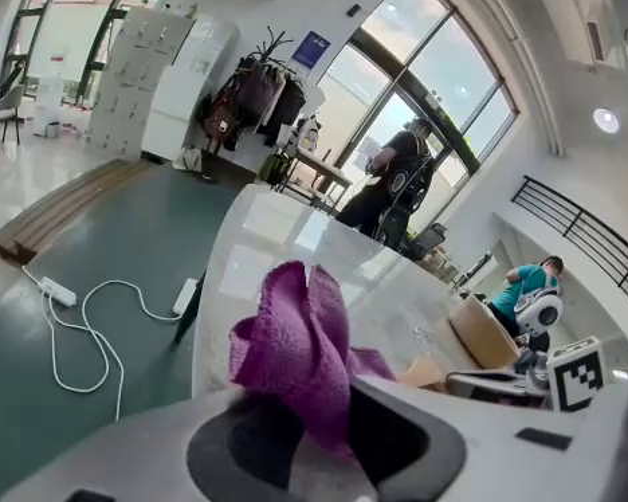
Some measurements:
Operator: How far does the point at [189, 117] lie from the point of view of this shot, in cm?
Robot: That's 186.6 centimeters.
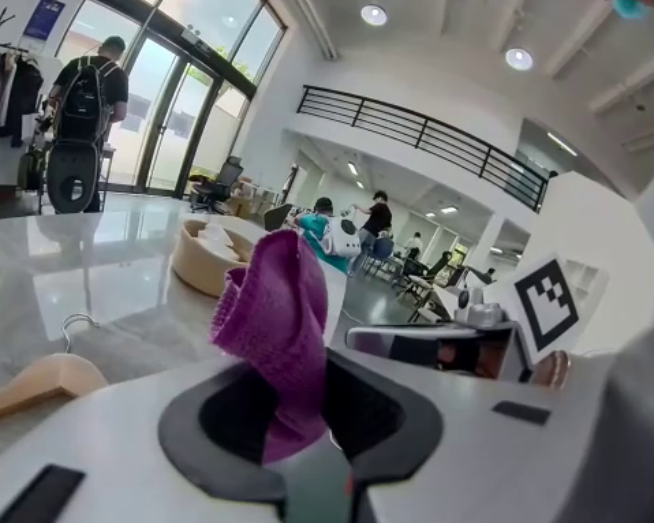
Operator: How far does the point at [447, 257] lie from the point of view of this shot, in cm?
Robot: That's 375.9 centimeters.
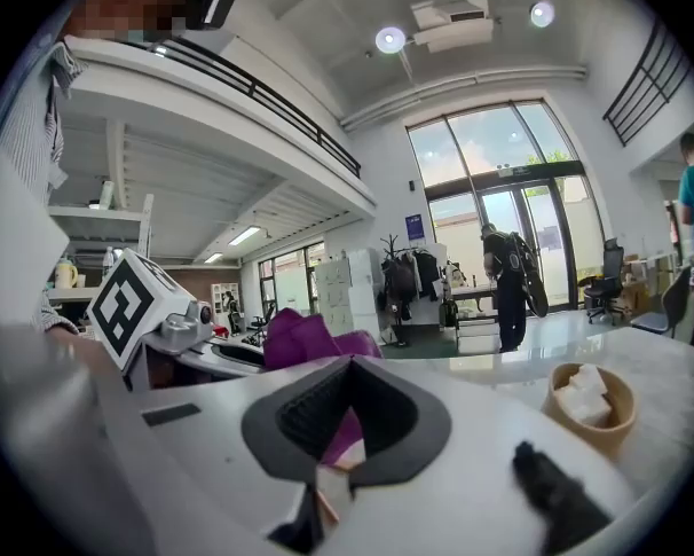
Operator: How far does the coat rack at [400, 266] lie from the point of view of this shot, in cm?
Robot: That's 245.9 centimeters.
